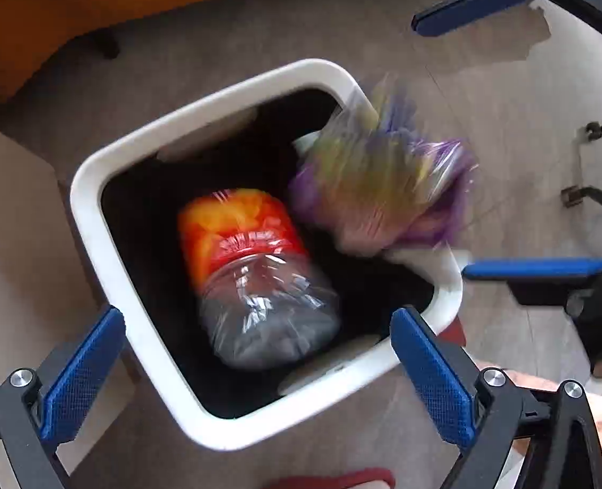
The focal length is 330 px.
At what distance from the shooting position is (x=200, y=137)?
0.661ft

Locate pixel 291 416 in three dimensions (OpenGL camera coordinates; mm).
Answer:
(-3, -106, -182)

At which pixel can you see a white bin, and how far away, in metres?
(148, 338), 0.170 metres

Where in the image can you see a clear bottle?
(253, 279)

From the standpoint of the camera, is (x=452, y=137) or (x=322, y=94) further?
(x=452, y=137)

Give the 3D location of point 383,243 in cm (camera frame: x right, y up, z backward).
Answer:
(4.6, 0.0, -17.7)

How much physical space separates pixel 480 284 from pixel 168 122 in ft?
1.920

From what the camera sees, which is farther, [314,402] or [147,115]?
[147,115]

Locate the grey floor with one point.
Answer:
[361, 24]

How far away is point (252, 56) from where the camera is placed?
0.500m

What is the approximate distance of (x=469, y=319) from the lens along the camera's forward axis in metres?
0.544

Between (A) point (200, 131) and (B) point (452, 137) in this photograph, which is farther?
(B) point (452, 137)

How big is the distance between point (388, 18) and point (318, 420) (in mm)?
781

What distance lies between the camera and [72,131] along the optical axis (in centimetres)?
43.0

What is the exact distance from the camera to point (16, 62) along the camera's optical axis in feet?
0.871

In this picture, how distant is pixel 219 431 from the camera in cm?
17.1

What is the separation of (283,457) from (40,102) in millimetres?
766

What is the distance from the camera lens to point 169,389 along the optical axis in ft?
0.553

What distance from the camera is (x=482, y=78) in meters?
0.601

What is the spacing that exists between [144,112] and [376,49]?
448mm
